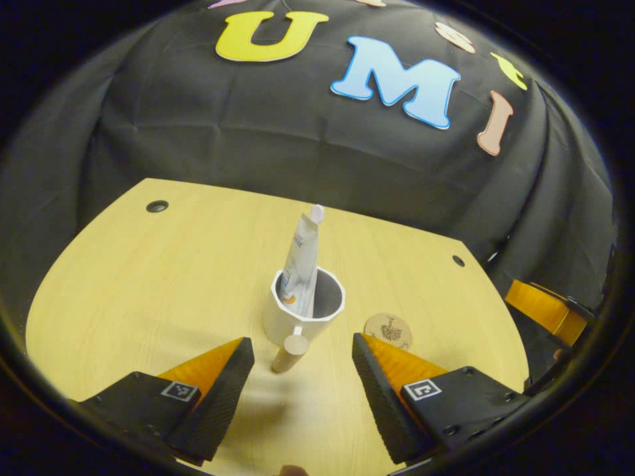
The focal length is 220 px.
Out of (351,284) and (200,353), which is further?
(351,284)

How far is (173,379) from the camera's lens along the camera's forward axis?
0.063 meters

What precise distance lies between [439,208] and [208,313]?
2.599 ft

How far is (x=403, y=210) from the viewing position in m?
0.717

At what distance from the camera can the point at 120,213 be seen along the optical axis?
1.139ft

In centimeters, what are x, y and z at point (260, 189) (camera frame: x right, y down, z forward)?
(-17.6, -17.6, 63.4)

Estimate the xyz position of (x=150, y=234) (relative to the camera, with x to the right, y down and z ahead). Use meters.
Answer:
(-0.334, -0.011, 0.329)

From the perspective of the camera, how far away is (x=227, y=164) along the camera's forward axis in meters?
0.571

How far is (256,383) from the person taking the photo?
0.180 m

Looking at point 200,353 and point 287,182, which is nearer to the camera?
point 200,353

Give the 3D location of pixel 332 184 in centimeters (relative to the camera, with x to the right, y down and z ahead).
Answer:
(4.9, -19.2, 64.3)

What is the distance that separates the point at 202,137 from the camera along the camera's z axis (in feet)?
1.653

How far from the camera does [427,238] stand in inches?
24.72

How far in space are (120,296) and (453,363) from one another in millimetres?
568

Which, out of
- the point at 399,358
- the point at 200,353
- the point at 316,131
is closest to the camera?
the point at 399,358

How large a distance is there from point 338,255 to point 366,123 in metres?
0.446

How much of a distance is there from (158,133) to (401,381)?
819mm

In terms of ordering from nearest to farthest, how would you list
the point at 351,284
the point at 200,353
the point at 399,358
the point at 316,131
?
the point at 399,358 < the point at 200,353 < the point at 351,284 < the point at 316,131

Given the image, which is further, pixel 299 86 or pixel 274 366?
pixel 299 86

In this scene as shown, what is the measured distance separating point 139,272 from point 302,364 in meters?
0.301

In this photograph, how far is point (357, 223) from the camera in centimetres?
58.3

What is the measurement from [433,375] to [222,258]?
0.349 metres

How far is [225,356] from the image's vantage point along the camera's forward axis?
0.099 meters
